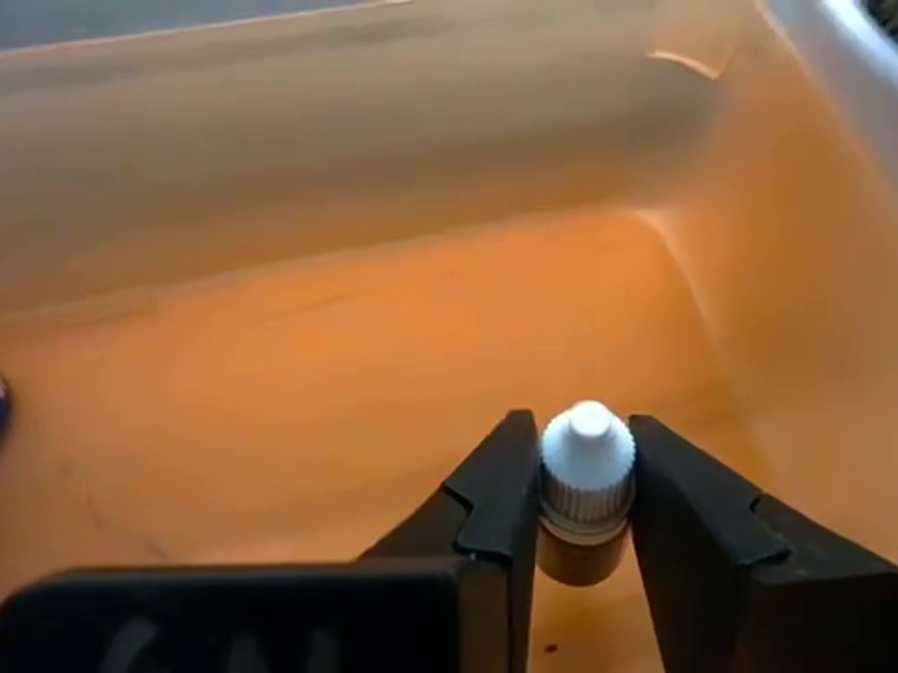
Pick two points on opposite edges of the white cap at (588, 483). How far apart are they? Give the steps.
Actual size ≈ 2.2 cm
Opposite edges: (588, 402), (588, 544)
Size in pixels = 544 − 402 = 142 px
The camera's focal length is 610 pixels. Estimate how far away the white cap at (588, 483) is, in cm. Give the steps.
Depth = focal length × actual size / size in pixels = 610 × 2.2 / 142 = 9.5 cm
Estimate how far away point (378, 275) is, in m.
0.167
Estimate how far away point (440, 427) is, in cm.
14.7
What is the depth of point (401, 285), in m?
0.165
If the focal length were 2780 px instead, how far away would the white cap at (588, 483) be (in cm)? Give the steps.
Depth = focal length × actual size / size in pixels = 2780 × 2.2 / 142 = 43.1 cm
